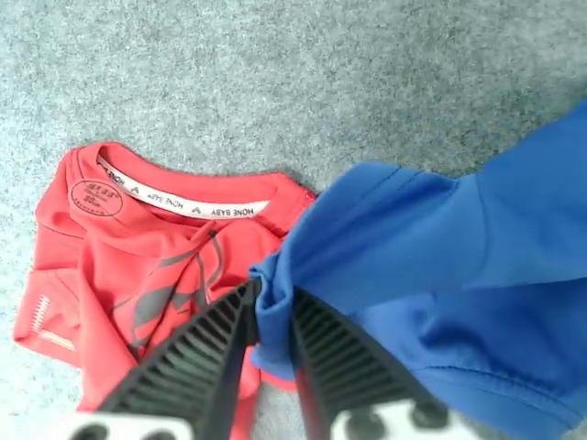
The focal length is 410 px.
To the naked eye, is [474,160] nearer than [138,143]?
Yes

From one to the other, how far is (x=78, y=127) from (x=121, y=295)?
11.3 centimetres

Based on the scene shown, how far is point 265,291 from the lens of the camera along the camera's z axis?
12.4cm

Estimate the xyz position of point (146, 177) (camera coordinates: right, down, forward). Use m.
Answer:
(-0.092, -0.028, 0.262)

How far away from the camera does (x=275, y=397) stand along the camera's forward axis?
0.271 metres

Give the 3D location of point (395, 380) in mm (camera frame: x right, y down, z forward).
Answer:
(22, 33, 87)

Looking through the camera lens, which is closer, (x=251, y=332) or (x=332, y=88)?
(x=251, y=332)

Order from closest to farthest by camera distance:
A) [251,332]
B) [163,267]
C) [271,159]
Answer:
[251,332], [163,267], [271,159]

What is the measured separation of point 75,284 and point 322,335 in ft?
0.710

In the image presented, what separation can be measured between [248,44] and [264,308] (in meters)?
0.184

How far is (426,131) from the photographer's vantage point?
0.792 ft

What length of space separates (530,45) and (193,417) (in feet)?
0.828

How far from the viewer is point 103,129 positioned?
266mm

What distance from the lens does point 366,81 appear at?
24.3 cm

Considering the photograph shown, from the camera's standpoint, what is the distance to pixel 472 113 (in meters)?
0.237

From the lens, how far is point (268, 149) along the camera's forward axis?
253 millimetres

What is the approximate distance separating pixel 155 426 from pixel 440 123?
22.1 centimetres

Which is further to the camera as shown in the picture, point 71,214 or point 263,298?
point 71,214

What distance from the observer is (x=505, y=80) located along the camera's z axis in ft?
0.765

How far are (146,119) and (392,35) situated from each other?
15.7 cm

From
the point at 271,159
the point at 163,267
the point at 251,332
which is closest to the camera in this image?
the point at 251,332

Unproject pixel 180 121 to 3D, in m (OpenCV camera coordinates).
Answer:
(-0.070, -0.062, 0.259)

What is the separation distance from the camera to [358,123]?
0.246 meters
